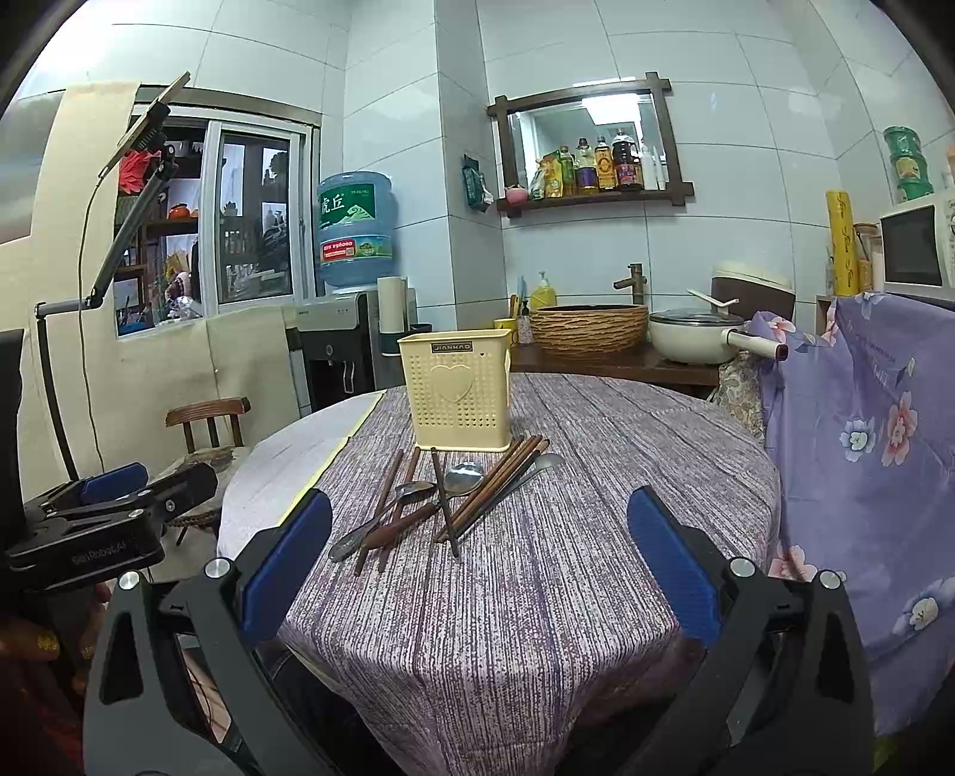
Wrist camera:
Moving the cream perforated utensil holder at pixel <455, 373> over to the pot at pixel <691, 335> requires a horizontal shift in the frame to the right.
Relative to the cream perforated utensil holder at pixel <455, 373>, the woven basin at pixel <578, 329> in camera depth is farther.
